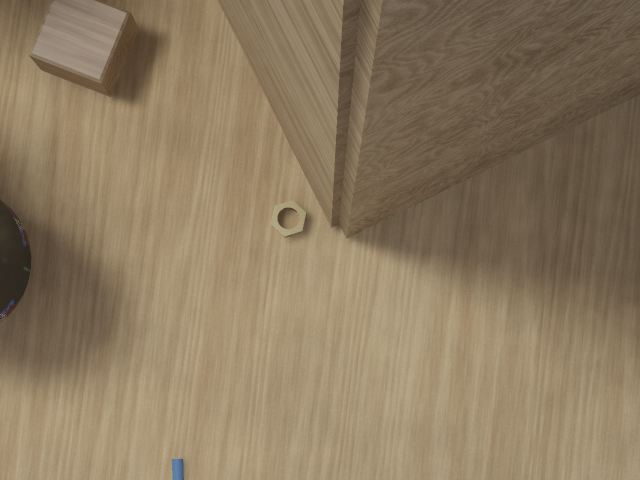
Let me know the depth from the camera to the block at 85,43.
~61.6 centimeters.

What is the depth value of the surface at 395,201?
~58.8 centimeters.

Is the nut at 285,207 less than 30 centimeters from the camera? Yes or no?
No.

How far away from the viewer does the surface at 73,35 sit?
~61.6 centimeters.

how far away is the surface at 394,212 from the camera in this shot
~62.8 centimeters.

